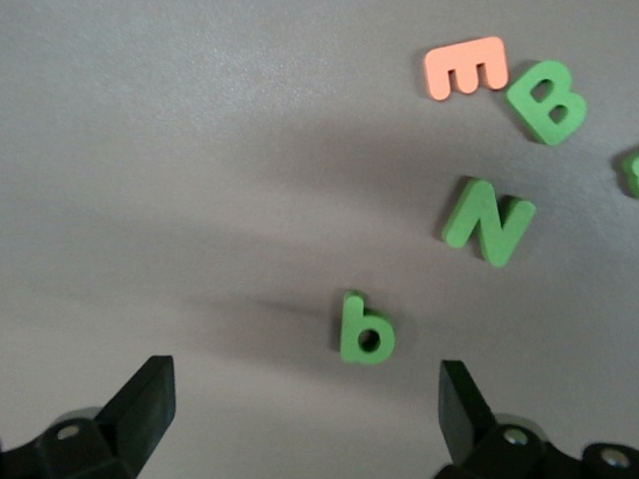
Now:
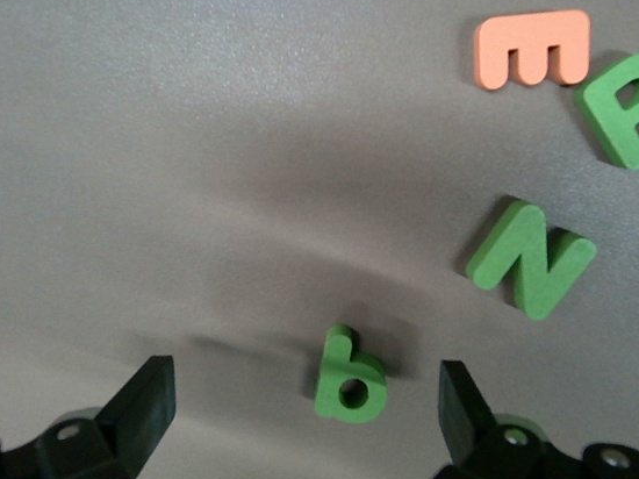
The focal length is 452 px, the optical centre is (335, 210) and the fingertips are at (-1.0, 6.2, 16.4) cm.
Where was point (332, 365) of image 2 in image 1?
[350, 320]
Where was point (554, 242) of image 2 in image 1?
[504, 206]
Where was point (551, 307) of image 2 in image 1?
[508, 255]
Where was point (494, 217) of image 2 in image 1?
[457, 193]
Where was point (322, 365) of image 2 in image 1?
[343, 321]
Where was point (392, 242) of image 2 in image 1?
[383, 221]
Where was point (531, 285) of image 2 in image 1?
[490, 240]
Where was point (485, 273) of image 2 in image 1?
[455, 236]
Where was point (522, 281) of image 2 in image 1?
[483, 239]
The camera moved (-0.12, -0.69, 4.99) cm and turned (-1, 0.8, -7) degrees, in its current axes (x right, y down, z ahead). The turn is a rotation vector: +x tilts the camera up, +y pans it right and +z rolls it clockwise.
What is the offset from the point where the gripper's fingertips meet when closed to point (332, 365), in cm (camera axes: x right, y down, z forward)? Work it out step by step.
Match in image 1: (350, 320)
Lens distortion: small
With the camera's turn undone = (350, 320) rotated by (1, -0.8, 7) degrees = (331, 312)
Disparity in y = 312 − 365 = -53 px
Pixels from centre = 312 − 210 = 102 px
Depth = (focal length × move down − pixels from centre × move ahead) ÷ disparity = (452 × (-0.69) − 102 × 4.99) ÷ (-53) = (-311.88 − 508.98) ÷ (-53) = -820.86 ÷ (-53) = 15.5 cm
Right of the camera = (x − centre x) × depth ÷ focal length = (332 − 335) × 15.5 ÷ 452 = -0.1 cm
Down from the camera = (y − centre y) × depth ÷ focal length = (365 − 210) × 15.5 ÷ 452 = 5.3 cm
Offset = (right, down, depth) − fingertips = (-0.1, 5.3, 15.5) − (-1.0, 6.2, 16.4) = (0.9, -0.9, -0.9) cm
Between the fingers? yes
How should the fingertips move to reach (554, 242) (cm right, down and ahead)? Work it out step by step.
Match in image 1: (504, 206)
Lens distortion: small
With the camera's turn undone = (504, 206) rotated by (1, -0.8, 7) degrees = (497, 218)
Disparity in x = 497 − 554 = -57 px
Pixels from centre = 497 − 335 = 162 px
Depth = (focal length × move right − pixels from centre × move ahead) ÷ disparity = (452 × (-0.12) − 162 × 4.99) ÷ (-57) = (-54.24 − 808.38) ÷ (-57) = -862.62 ÷ (-57) = 15.1 cm
Right of the camera = (x − centre x) × depth ÷ focal length = (554 − 335) × 15.1 ÷ 452 = 7.3 cm
Down from the camera = (y − centre y) × depth ÷ focal length = (242 − 210) × 15.1 ÷ 452 = 1.1 cm
Offset = (right, down, depth) − fingertips = (7.3, 1.1, 15.1) − (-1.0, 6.2, 16.4) = (8.3, -5.1, -1.3) cm
Between the fingers? no
